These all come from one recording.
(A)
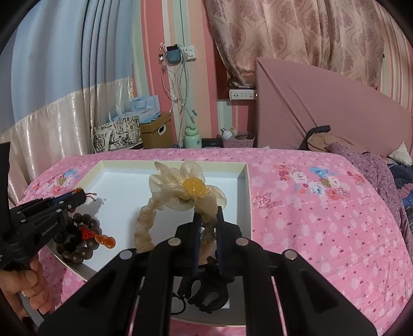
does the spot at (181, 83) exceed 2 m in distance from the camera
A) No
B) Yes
A

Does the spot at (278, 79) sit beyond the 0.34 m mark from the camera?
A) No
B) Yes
B

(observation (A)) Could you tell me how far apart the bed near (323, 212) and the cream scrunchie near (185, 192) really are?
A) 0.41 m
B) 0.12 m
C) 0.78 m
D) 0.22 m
D

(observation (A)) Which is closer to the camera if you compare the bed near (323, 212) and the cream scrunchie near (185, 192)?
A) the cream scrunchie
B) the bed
A

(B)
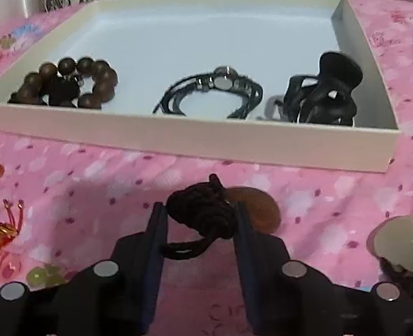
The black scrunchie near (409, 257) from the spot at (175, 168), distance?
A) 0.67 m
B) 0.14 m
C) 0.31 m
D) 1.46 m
B

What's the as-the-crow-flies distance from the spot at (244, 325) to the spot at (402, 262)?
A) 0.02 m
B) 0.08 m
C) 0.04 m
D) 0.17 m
B

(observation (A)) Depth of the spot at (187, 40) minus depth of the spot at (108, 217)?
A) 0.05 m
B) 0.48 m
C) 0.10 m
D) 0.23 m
B

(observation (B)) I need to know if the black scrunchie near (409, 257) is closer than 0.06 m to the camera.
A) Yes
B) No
B

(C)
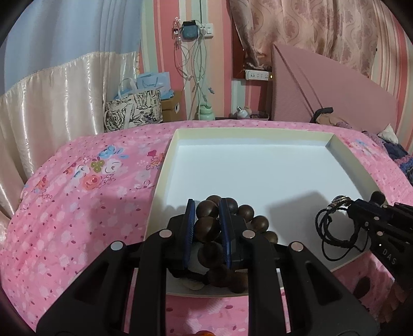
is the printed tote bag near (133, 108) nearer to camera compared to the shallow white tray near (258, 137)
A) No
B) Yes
A

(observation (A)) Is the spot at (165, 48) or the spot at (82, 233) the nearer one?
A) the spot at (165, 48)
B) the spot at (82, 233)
B

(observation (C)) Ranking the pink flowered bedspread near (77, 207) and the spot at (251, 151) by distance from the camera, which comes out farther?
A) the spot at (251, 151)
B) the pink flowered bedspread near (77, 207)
A

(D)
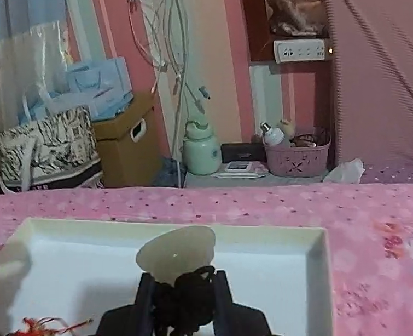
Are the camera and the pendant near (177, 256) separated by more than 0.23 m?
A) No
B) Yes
A

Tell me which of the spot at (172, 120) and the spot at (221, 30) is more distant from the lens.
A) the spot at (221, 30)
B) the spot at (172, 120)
B

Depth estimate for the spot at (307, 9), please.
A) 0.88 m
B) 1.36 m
A

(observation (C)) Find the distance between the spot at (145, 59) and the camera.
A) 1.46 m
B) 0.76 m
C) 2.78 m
B

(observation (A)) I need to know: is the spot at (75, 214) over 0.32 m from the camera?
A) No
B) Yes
A

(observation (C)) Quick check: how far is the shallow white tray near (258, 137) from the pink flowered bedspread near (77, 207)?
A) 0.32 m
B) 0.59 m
A

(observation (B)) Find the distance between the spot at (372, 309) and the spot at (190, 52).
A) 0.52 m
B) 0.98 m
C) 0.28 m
C

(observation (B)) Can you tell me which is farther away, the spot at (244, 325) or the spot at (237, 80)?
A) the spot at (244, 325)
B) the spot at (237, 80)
B

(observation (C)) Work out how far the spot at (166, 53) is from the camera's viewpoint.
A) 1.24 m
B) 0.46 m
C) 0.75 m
C

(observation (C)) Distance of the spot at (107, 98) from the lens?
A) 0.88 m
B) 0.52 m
B

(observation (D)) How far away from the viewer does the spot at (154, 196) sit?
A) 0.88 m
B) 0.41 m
B

